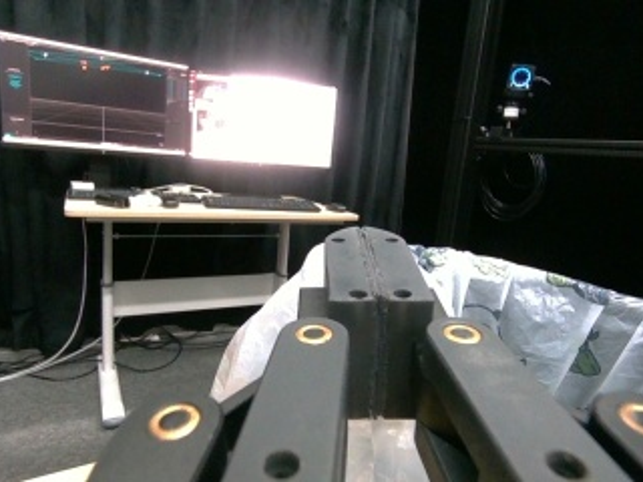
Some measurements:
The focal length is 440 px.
**Please report the distance between the lens and point (143, 157).**
I'd estimate 5.6 ft.

**Is point (431, 61) farther from the camera than point (205, 191), or is it the other way around?**
The farther one is point (205, 191).

**Is the camera more than 3 ft away from point (515, 53)? Reply YES or NO.**
YES

**Point (173, 328) vs point (599, 107), which is nearer the lens?**
It looks like point (599, 107) is nearer.

**Report the point-to-point distance between point (334, 189) and point (205, 191).**
Around 2.5 ft, point to point.

**camera to point (334, 189) distance pls**
About 7.5 ft from the camera.

**Between point (599, 107) and point (431, 61), how far is it?**
roughly 1.6 ft

